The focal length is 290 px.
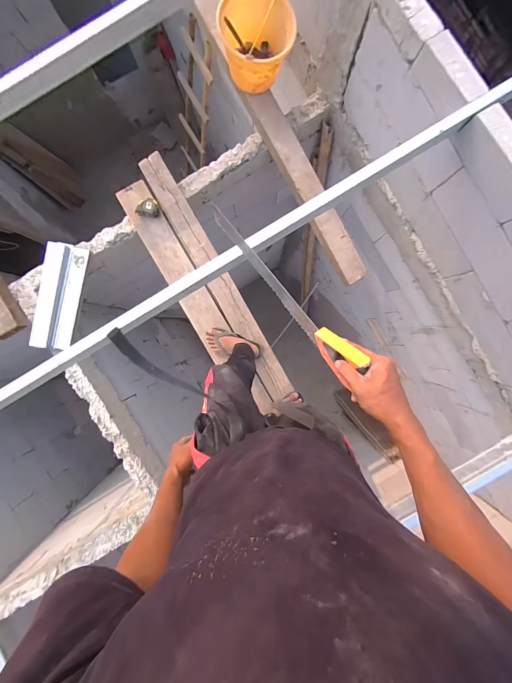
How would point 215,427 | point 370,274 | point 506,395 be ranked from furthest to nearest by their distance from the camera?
point 370,274
point 506,395
point 215,427

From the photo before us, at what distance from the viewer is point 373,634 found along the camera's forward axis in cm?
14.9

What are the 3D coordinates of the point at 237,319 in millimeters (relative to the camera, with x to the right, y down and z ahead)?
(-88, -106, 1386)

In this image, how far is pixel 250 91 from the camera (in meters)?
1.311

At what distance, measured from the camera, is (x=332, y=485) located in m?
0.316

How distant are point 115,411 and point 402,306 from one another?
6.312ft

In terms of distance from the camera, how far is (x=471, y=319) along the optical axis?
1.380 m

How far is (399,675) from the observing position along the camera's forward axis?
0.133 m

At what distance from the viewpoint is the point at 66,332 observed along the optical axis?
4.758ft

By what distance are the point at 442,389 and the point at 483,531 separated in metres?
2.132

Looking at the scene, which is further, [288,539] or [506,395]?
[506,395]

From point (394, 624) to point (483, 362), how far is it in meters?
1.713

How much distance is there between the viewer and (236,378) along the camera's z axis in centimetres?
85.9

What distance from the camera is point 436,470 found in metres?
0.378

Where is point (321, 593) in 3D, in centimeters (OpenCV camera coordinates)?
(3.9, 14.9, 17.0)

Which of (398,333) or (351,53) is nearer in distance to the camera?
(351,53)

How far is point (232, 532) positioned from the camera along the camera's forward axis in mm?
227

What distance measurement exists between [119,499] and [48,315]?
1.323m

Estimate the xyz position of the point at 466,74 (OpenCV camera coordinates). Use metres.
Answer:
(0.649, -0.825, 0.888)

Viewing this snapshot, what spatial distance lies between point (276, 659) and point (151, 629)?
79 millimetres

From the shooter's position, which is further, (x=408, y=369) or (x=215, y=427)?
(x=408, y=369)

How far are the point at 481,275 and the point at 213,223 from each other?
4.249 feet

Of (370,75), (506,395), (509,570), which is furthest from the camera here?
(506,395)
